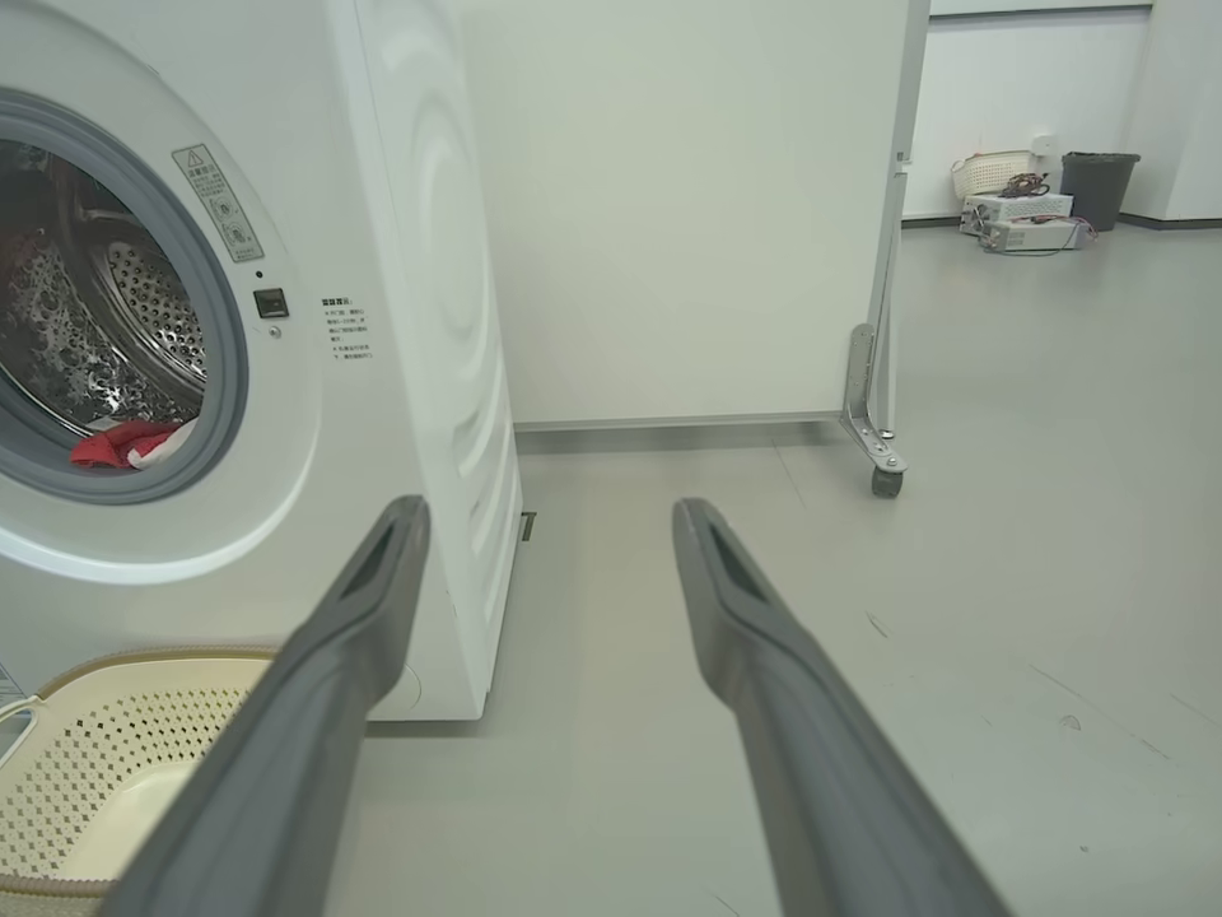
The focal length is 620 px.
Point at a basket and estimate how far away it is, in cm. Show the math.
Location: (982, 173)
Opposite edges: (954, 181), (1031, 161)
Span in pixels = sqrt((1031 - 954)^2 + (181 - 161)^2) = 80 px
True span: about 36.0 cm
Depth = focal length * true span / span in pixels = 620 * 36.0 / 80 = 279.0 cm
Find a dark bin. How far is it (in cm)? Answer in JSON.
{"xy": [1095, 180], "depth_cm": 257.3}
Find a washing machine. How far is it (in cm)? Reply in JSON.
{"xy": [65, 284], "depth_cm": 60.4}
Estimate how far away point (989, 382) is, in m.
1.362
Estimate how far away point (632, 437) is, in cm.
132.9
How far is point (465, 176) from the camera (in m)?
0.733
